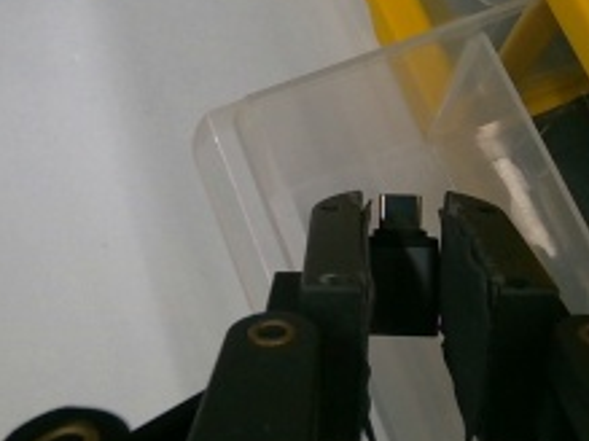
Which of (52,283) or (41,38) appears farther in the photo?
(41,38)

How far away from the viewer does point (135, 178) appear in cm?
24.6

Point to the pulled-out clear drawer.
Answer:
[340,127]

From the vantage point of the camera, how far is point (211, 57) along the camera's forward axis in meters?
0.259

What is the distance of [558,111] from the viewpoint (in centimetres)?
22.4

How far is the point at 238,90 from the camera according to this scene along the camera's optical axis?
0.837ft

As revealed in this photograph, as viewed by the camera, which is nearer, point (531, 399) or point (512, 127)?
point (531, 399)

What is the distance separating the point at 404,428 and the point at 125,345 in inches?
4.33

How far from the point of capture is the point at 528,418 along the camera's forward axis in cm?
6.7

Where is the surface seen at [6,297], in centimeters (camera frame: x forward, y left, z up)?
(23.6, 11.0, -2.9)

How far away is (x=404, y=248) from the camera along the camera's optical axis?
80 mm

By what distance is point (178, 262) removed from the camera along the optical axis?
0.778 feet

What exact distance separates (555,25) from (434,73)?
0.040 metres

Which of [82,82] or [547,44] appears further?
[82,82]

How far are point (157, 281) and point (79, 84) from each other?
9.4 cm

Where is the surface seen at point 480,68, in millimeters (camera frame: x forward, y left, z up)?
(155, -51, 42)

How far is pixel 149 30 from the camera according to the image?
0.263m

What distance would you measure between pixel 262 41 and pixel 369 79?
12.3 centimetres
